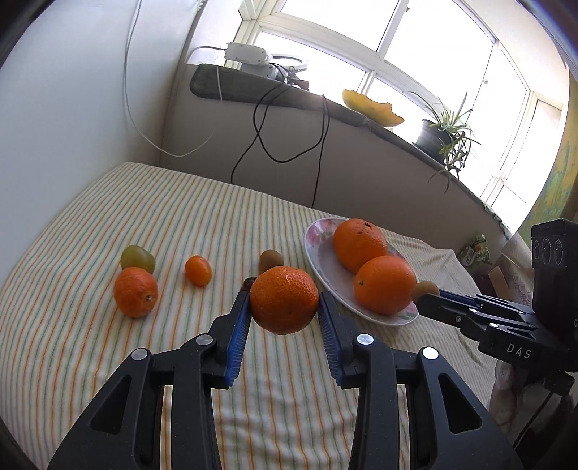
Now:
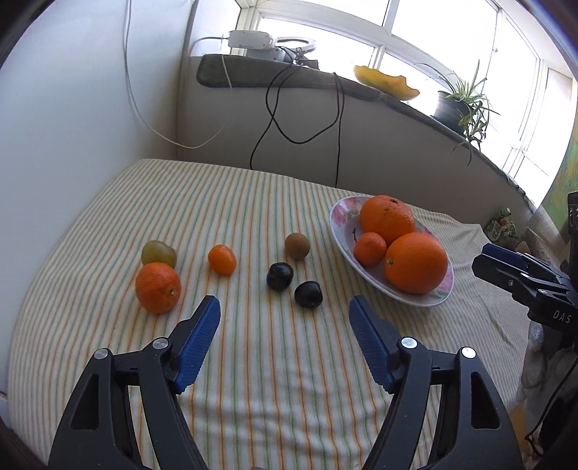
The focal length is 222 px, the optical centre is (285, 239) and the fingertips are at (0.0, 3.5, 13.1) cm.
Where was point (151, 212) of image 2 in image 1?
[133, 216]
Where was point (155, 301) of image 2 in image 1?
[132, 305]
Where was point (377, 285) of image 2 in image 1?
[347, 303]
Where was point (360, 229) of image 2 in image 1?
[333, 250]
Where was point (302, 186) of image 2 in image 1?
[280, 205]
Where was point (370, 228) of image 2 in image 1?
[343, 249]
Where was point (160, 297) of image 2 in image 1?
[137, 301]
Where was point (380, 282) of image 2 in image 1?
[350, 301]
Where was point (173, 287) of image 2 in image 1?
[151, 293]
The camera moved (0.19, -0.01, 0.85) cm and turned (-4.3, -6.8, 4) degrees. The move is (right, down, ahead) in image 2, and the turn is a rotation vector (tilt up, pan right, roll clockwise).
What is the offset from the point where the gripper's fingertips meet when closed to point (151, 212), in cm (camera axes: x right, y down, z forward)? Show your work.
Same point in image 1: (133, 216)
Lens distortion: too large to triangulate
Depth ≈ 22.5 cm
Right of the camera ≈ -15.7 cm
Down from the camera ≈ -3.2 cm
Offset = (right, down, depth) − fingertips = (-15.7, -3.2, 22.5) − (0.0, 3.5, 13.1) = (-15.7, -6.7, 9.4) cm
Between the fingers? no
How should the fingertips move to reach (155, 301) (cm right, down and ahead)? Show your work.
Same point in image 1: (132, 305)
Lens distortion: too large to triangulate
Depth ≈ 13.2 cm
Right of the camera ≈ -9.1 cm
Down from the camera ≈ 4.4 cm
Offset = (right, down, depth) − fingertips = (-9.1, 4.4, 13.2) − (0.0, 3.5, 13.1) = (-9.1, 0.9, 0.1) cm
Between the fingers? no
